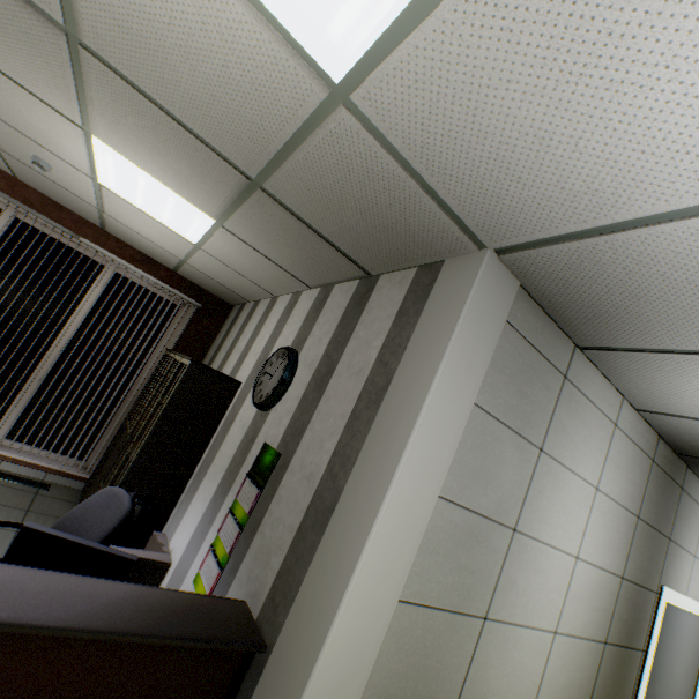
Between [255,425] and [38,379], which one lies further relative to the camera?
[38,379]

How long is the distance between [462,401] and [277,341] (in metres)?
2.27

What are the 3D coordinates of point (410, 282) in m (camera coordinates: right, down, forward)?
(0.38, -0.42, 2.30)

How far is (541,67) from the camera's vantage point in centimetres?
101

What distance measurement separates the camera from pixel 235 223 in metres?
2.94

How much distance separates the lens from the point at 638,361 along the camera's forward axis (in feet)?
7.07

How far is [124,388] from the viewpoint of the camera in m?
5.54

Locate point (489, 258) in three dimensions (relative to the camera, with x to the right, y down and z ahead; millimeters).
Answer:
(697, -453, 1830)

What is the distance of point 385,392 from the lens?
1.96 metres

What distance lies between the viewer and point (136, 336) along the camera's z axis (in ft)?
18.3

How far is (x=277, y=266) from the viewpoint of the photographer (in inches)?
134

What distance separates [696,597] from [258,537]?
477 centimetres

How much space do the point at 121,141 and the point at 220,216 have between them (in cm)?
75

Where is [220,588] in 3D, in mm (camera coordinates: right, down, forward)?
(-788, 1462, 2265)

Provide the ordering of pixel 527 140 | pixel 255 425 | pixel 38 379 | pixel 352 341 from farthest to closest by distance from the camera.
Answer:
1. pixel 38 379
2. pixel 255 425
3. pixel 352 341
4. pixel 527 140

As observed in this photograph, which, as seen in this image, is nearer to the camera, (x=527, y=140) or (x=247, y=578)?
(x=527, y=140)

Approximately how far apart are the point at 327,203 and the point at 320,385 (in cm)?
116

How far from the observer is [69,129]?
2708 millimetres

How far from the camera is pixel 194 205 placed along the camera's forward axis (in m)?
2.96

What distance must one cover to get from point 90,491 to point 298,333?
3259 millimetres

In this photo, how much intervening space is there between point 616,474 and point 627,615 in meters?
1.28

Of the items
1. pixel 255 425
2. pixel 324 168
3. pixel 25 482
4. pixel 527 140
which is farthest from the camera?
pixel 25 482

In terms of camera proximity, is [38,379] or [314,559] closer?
[314,559]
